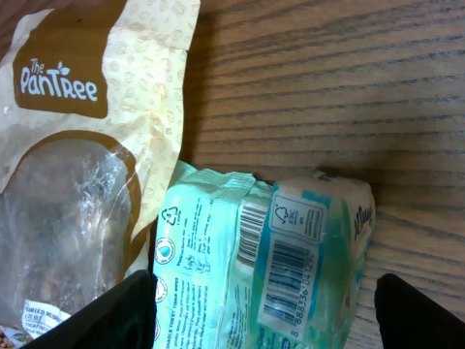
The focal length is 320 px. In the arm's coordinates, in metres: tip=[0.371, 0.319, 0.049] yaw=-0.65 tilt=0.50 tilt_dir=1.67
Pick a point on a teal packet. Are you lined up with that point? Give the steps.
Teal packet: at (321, 218)
Where the gripper would land: (281, 280)
Error right in the picture ≈ 0.013 m
Error up in the picture ≈ 0.022 m
Picture right, in the arm's axes = (cos(yaw), sin(yaw)) = (cos(-0.65), sin(-0.65)) = (0.796, -0.605)
Picture up, in the arm's axes = (-sin(yaw), cos(yaw)) = (0.605, 0.796)
Move = error right × picture right + error up × picture up = 0.013 × (0.796, -0.605) + 0.022 × (0.605, 0.796) = (0.024, 0.010) m
Goal = tip + move = (0.371, 0.319) + (0.024, 0.010) = (0.395, 0.329) m
Length of the move = √(0.024² + 0.010²) = 0.026 m
Lined up (within 0.02 m)? 0.026 ≥ 0.02, so no
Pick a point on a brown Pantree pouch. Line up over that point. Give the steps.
Brown Pantree pouch: at (79, 150)
Where the gripper would land: (281, 280)
Error right in the picture ≈ -0.114 m
Error up in the picture ≈ 0.041 m
Picture right, in the arm's axes = (cos(yaw), sin(yaw)) = (cos(-0.65), sin(-0.65)) = (0.796, -0.605)
Picture up, in the arm's axes = (-sin(yaw), cos(yaw)) = (0.605, 0.796)
Move = error right × picture right + error up × picture up = -0.114 × (0.796, -0.605) + 0.041 × (0.605, 0.796) = (-0.066, 0.102) m
Goal = tip + move = (0.371, 0.319) + (-0.066, 0.102) = (0.305, 0.421) m
Length of the move = √((-0.066)² + 0.102²) = 0.121 m
Lined up already (within 0.02 m)? 0.121 ≥ 0.02, so no
